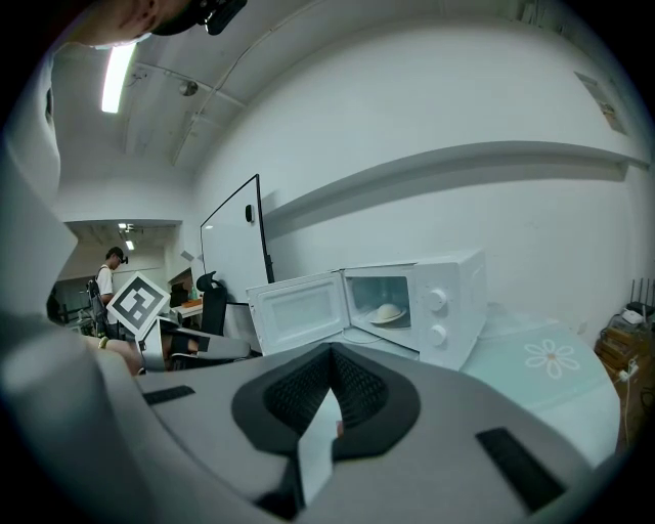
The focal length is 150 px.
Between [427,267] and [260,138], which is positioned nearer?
[427,267]

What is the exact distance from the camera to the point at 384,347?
43.7 centimetres

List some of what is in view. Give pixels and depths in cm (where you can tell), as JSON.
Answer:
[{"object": "dish", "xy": [389, 314], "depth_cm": 51.2}, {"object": "person", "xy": [105, 277]}]

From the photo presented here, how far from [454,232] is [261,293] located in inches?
36.67

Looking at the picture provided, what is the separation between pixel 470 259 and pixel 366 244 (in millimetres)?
663

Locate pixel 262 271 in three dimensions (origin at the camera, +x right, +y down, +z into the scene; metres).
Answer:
(-0.433, 0.060, 0.959)

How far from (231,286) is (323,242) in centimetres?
87.8

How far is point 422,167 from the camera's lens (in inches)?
27.76

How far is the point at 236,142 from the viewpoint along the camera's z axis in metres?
1.326

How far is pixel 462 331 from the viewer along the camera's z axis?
23.1cm

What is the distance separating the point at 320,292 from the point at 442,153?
0.875m

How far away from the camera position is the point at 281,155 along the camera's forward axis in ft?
3.281

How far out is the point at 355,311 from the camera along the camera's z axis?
620mm

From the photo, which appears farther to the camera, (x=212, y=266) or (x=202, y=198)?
(x=202, y=198)

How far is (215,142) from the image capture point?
5.461ft

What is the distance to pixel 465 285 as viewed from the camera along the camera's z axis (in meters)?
0.237

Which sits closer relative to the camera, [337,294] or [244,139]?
[337,294]

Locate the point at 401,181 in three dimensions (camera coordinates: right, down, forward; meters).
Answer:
(0.412, -0.460, 0.776)
